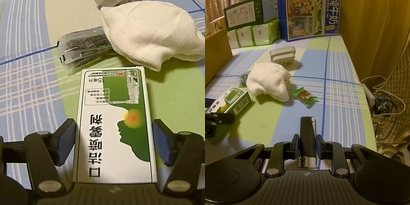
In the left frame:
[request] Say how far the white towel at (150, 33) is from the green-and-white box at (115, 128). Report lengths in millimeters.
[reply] 95 millimeters.
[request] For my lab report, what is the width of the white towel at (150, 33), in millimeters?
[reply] 89 millimeters.
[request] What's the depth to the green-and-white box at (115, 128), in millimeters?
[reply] 150 millimeters.
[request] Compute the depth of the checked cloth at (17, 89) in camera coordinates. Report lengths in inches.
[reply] 8.8 inches.
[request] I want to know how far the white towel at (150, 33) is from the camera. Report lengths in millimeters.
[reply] 201 millimeters.
